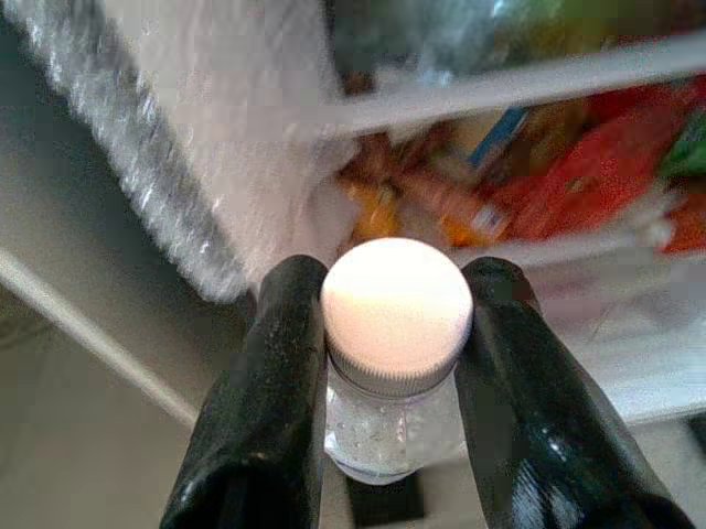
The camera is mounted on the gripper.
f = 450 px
point-to-point distance the white cap @ (396, 315)–the point at (480, 185) (centimetres) ... 44.1
camera range to the white cap @ (396, 315) (centimetres) ... 8.3
which nearer the point at (301, 130) vs the point at (554, 201) ... point at (301, 130)
distance from camera to the point at (243, 39) (centimetres) ... 21.3
the point at (629, 191) depth value (centimetres) ... 45.9
camera-nearest of the point at (480, 185) and the point at (333, 157) ... point at (333, 157)
the point at (189, 252) camera range (centimetres) ... 23.4
